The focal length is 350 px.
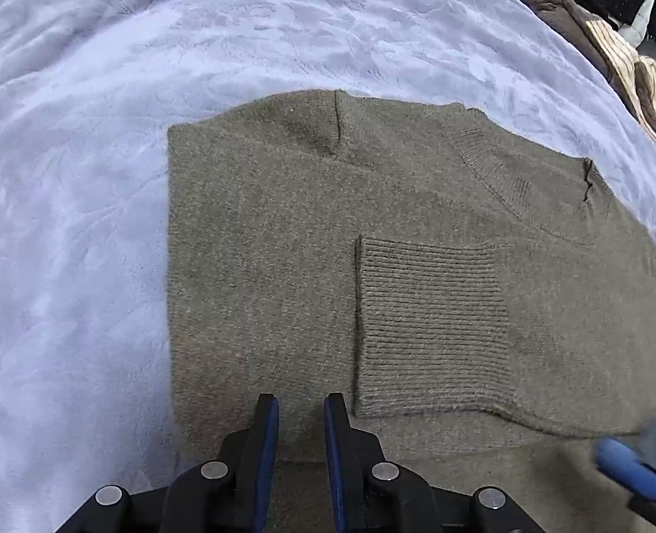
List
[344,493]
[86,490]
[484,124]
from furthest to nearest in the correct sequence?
[484,124] > [86,490] > [344,493]

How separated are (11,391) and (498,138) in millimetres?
339

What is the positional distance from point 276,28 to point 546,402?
30.5 centimetres

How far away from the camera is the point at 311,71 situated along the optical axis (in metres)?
0.203

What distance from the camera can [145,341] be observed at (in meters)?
0.129

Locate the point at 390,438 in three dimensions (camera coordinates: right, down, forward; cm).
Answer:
(2.8, 7.2, 13.3)

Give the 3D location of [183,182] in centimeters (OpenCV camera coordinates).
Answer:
(-6.8, -4.2, 15.3)

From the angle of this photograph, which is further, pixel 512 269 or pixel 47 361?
pixel 512 269

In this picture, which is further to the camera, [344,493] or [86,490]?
[86,490]

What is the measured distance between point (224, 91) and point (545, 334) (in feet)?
0.771

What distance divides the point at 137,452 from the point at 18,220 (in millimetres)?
142

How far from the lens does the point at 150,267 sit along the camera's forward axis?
0.142m

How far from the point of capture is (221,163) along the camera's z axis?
16.1 cm

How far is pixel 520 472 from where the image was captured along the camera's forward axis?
0.139m

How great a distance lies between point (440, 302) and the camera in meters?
0.162

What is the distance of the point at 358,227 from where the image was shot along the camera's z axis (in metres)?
0.171

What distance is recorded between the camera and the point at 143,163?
159 mm

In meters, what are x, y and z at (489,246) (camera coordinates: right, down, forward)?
(0.092, -0.014, 0.184)

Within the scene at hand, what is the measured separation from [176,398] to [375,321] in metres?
0.091

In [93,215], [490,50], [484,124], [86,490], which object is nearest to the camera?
[86,490]

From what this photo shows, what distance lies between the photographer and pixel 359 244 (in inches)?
6.42

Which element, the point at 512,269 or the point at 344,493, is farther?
the point at 512,269

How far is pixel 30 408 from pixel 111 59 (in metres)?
0.239
